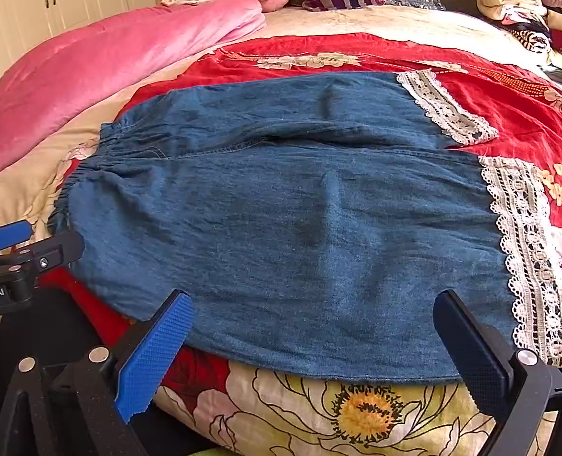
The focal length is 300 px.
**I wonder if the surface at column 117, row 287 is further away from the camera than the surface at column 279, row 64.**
no

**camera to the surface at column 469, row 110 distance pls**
12.9 in

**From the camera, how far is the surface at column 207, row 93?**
15.5 in

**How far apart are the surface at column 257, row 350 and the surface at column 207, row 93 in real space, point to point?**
14.4 in

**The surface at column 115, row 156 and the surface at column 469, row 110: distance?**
18.8 in

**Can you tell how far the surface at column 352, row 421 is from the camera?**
5.6 in

